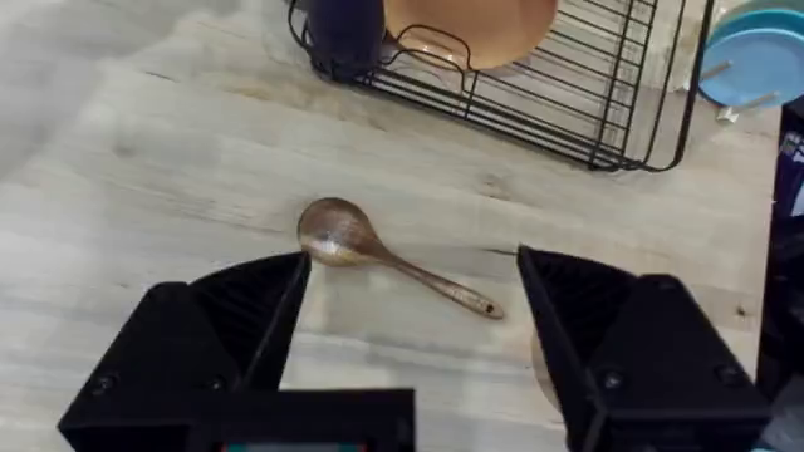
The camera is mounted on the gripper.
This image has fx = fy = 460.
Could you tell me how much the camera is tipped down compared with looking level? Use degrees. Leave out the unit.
79
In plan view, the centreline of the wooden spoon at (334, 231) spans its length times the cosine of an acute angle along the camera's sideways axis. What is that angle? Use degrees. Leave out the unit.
27
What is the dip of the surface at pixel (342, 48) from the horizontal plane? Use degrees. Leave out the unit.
86
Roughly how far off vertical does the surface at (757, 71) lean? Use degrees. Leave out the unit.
15
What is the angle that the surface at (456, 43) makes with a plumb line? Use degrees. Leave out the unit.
33
